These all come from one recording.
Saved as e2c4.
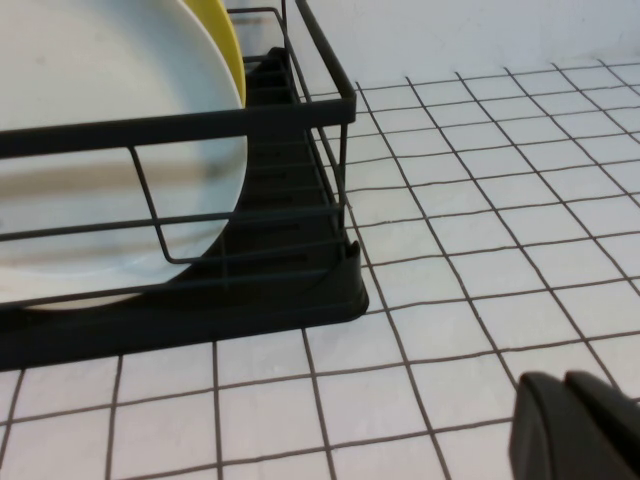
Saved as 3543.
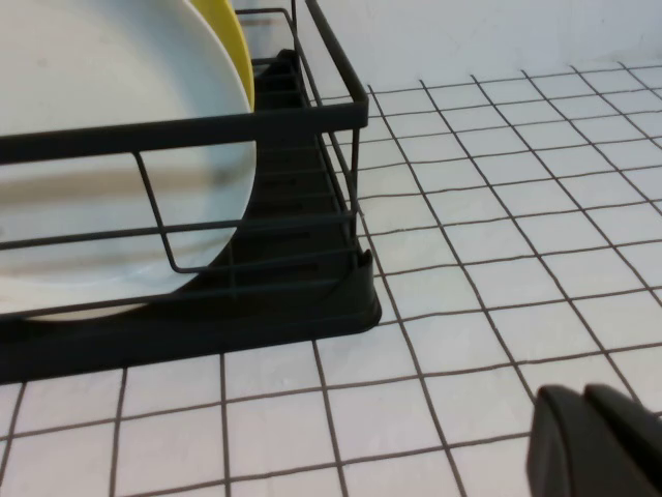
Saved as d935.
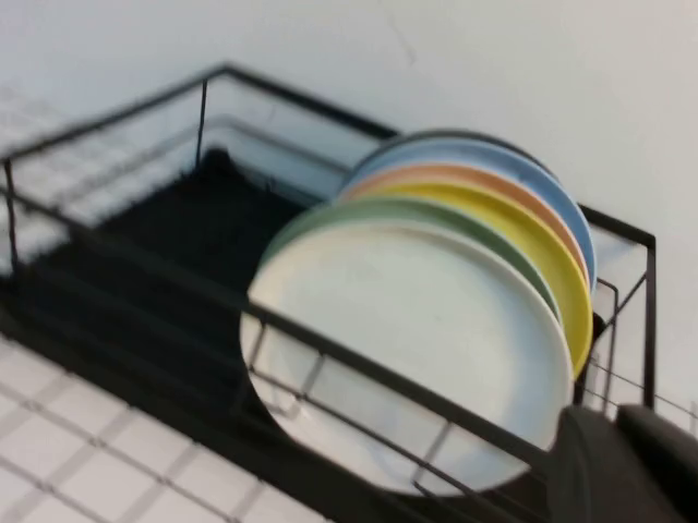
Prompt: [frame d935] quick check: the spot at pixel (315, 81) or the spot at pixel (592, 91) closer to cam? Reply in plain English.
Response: The spot at pixel (592, 91) is closest.

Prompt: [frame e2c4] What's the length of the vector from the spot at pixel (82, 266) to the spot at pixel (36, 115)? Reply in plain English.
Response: The distance is about 0.089 metres.

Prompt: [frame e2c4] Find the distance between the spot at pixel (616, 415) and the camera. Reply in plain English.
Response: The spot at pixel (616, 415) sits about 0.094 metres away.

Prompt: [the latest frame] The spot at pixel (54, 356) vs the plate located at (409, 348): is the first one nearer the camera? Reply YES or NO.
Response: NO

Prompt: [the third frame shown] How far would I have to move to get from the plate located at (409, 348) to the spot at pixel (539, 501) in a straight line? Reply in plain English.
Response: About 0.162 metres, straight-line.

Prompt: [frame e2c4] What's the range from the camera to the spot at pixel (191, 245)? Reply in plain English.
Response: Approximately 0.362 metres.

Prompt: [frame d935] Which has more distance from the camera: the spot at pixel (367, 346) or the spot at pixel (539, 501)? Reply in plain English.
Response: The spot at pixel (539, 501) lies farther out.

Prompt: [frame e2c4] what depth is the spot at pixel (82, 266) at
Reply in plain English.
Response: The spot at pixel (82, 266) sits about 0.356 metres away.

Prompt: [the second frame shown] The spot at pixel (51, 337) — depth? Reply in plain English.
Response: It's 0.342 metres away.

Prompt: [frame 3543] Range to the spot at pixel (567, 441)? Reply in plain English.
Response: Approximately 0.092 metres.

